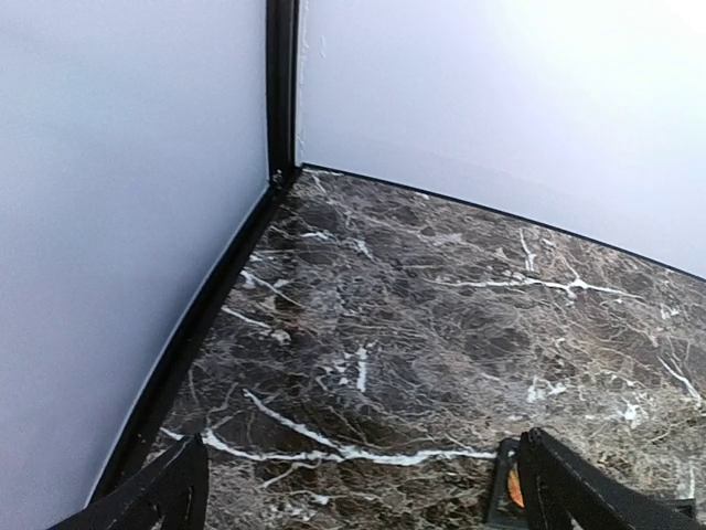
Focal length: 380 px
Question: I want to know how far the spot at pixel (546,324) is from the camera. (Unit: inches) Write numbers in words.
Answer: thirteen inches

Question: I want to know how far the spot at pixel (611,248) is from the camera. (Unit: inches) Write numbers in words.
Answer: seventeen inches

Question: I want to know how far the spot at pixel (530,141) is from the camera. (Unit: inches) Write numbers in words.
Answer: sixteen inches

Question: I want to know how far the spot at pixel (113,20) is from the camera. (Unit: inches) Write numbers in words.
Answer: six inches

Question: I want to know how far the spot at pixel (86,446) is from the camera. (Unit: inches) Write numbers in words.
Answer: eight inches

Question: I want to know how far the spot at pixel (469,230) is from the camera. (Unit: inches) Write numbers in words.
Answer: seventeen inches

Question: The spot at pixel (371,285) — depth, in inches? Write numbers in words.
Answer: fourteen inches

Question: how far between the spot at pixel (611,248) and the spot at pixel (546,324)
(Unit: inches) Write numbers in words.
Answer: eight inches

